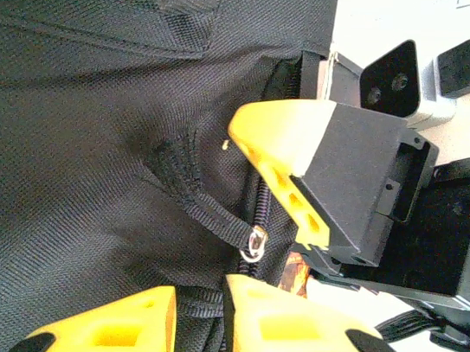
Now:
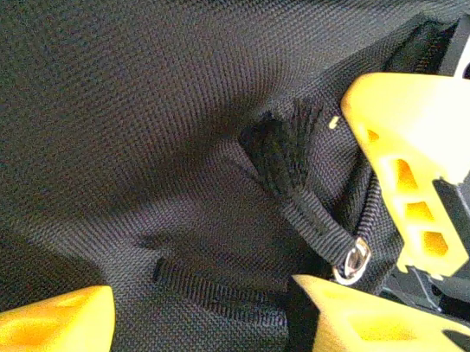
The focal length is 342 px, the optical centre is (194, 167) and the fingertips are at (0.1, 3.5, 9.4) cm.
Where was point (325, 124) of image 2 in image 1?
[219, 146]
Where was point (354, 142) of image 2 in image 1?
[244, 157]
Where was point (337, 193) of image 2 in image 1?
[238, 195]
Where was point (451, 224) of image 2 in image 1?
[310, 206]
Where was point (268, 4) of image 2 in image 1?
[145, 74]
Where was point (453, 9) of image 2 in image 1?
[290, 50]
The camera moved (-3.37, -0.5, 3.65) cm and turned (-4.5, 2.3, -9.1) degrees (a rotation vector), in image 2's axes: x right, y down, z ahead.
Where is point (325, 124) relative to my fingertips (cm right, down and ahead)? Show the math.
Match in image 1: (219, 146)
Lens distortion: small
Without the rotation = (219, 146) rotated by (4.5, -2.3, 9.1) degrees = (211, 122)
Shift in x = 211 − 325 = -114 px
Pixels from centre = 211 − 194 = 17 px
Depth = (focal length × move right − pixels from centre × move ahead) ÷ shift = (342 × (-3.37) − 17 × 3.65) ÷ (-114) = (-1152.54 − 62.05) ÷ (-114) = -1214.59 ÷ (-114) = 10.7 cm
Right of the camera = (x − centre x) × depth ÷ focal length = (325 − 194) × 10.7 ÷ 342 = 4.1 cm
Down from the camera = (y − centre y) × depth ÷ focal length = (124 − 167) × 10.7 ÷ 342 = -1.3 cm
Offset = (right, down, depth) − fingertips = (4.1, -1.3, 10.7) − (0.1, 3.5, 9.4) = (4.0, -4.8, 1.3) cm
Between the fingers? no
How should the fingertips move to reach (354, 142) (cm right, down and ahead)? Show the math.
Match in image 1: (244, 157)
Lens distortion: small
Without the rotation = (244, 157) rotated by (4.5, -2.3, 9.1) degrees = (233, 137)
Shift in x = 233 − 354 = -121 px
Pixels from centre = 233 − 194 = 39 px
Depth = (focal length × move right − pixels from centre × move ahead) ÷ shift = (342 × (-3.37) − 39 × 3.65) ÷ (-121) = (-1152.54 − 142.35) ÷ (-121) = -1294.89 ÷ (-121) = 10.7 cm
Right of the camera = (x − centre x) × depth ÷ focal length = (354 − 194) × 10.7 ÷ 342 = 5.0 cm
Down from the camera = (y − centre y) × depth ÷ focal length = (142 − 167) × 10.7 ÷ 342 = -0.8 cm
Offset = (right, down, depth) − fingertips = (5.0, -0.8, 10.7) − (0.1, 3.5, 9.4) = (4.9, -4.3, 1.3) cm
Between the fingers? no
